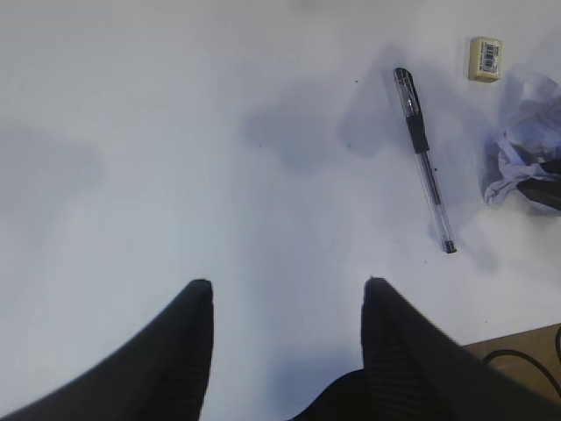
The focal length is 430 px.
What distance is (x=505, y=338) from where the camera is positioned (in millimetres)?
360

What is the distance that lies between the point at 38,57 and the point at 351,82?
0.731 ft

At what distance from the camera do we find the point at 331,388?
327 millimetres

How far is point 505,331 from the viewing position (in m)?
0.359

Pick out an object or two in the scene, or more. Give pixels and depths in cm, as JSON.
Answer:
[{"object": "pen", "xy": [422, 158], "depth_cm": 34.5}, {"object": "eraser", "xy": [486, 59], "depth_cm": 34.9}, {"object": "waste paper", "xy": [526, 149], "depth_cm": 33.8}]

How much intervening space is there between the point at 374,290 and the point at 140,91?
250mm

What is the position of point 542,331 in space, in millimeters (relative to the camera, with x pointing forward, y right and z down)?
(369, 222, 115)

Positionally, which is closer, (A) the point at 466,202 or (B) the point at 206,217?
(B) the point at 206,217

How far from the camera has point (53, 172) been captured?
0.292m

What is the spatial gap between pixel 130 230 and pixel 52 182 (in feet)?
0.194

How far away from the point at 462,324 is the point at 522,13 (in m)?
0.266

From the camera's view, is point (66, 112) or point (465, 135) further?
point (465, 135)

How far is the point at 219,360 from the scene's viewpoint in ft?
1.020

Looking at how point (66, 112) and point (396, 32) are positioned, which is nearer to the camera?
point (66, 112)

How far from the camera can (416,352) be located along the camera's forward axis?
0.082m

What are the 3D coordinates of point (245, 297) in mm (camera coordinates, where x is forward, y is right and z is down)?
(316, -25, 75)

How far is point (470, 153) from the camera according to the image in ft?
1.169

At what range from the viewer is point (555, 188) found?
312 mm
